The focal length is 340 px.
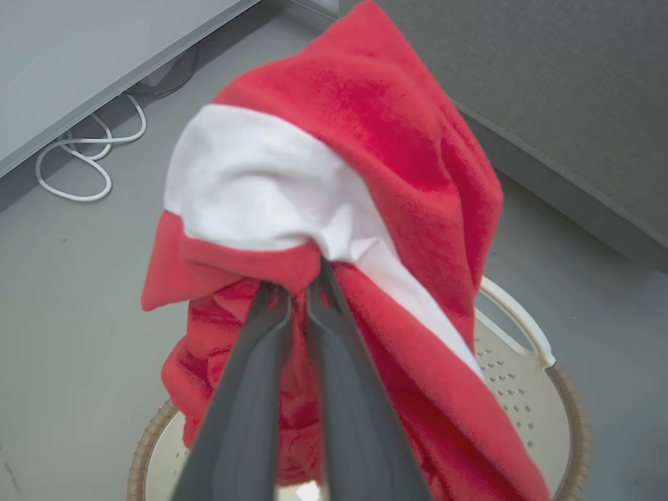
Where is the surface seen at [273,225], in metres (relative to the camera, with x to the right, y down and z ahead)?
(-0.016, -0.006, 0.088)

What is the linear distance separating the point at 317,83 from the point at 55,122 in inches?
21.72

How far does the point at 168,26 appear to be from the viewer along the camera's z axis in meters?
0.483

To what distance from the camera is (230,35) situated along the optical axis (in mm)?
630

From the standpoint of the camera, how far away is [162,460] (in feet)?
0.824

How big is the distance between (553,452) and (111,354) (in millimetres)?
458

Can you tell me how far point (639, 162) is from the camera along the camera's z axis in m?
0.298

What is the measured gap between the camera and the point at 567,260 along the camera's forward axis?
0.450 m

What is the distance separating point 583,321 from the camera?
1.382ft

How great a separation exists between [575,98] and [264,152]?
331 mm

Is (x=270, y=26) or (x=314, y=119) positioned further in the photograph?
(x=270, y=26)

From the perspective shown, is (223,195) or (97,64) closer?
(223,195)

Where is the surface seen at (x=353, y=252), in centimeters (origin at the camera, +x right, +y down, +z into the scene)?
(0.5, 0.1, 9.7)

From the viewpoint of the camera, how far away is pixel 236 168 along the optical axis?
0.088 metres

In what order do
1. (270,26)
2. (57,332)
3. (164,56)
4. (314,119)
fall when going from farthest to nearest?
(270,26)
(164,56)
(57,332)
(314,119)

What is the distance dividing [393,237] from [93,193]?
0.556m

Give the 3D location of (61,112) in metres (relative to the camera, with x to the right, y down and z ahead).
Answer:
(-0.389, -0.198, 0.443)

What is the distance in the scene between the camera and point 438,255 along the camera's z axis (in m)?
0.105

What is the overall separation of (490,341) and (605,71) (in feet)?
0.771

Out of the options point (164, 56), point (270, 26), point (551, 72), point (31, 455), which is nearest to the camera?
point (551, 72)

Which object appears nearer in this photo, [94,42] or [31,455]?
[31,455]

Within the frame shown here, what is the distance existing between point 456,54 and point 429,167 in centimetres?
32.8

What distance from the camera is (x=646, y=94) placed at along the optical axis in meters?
0.262
